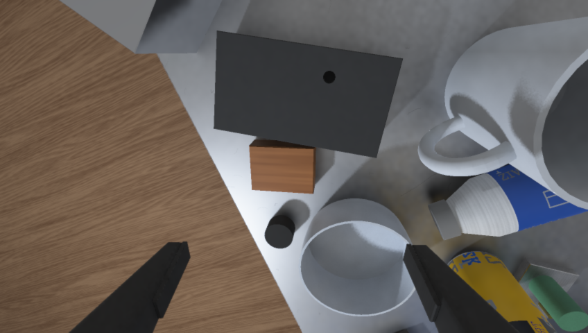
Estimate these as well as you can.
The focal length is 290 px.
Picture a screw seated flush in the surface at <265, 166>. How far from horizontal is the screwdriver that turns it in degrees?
90°.
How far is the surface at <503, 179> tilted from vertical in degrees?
19°.
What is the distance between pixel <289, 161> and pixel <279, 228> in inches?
2.7 in.
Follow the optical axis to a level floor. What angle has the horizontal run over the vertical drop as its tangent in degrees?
23°.
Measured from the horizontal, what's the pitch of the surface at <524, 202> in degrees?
21°.
